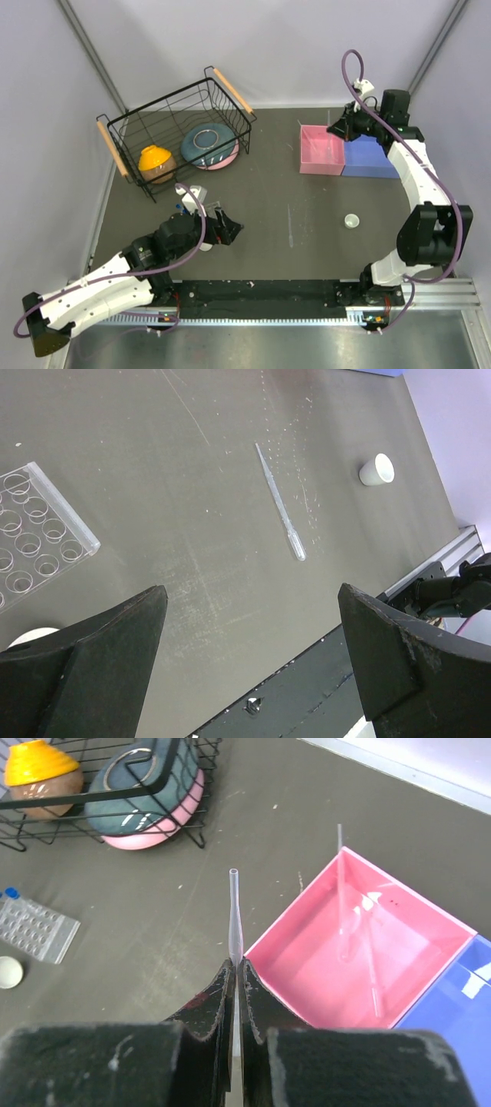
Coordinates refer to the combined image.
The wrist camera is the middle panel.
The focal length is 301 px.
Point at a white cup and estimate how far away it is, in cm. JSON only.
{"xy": [376, 469], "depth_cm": 44.3}
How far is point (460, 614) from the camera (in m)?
0.42
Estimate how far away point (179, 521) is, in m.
0.30
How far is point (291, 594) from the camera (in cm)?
36.4
